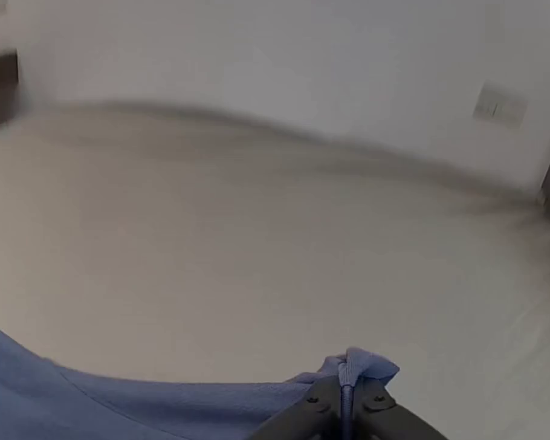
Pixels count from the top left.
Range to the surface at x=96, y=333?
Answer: It's about 42.6 centimetres away.
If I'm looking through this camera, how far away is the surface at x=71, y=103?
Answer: It's about 129.0 centimetres away.
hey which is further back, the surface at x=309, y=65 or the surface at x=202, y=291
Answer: The surface at x=309, y=65 is further away.
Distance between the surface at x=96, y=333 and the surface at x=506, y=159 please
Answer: Roughly 124.8 centimetres.
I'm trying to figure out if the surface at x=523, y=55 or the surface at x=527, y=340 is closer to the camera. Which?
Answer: The surface at x=527, y=340 is in front.
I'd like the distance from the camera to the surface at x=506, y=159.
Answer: It's roughly 99.1 centimetres from the lens.
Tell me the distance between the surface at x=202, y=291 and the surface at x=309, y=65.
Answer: I get 81.1 centimetres.
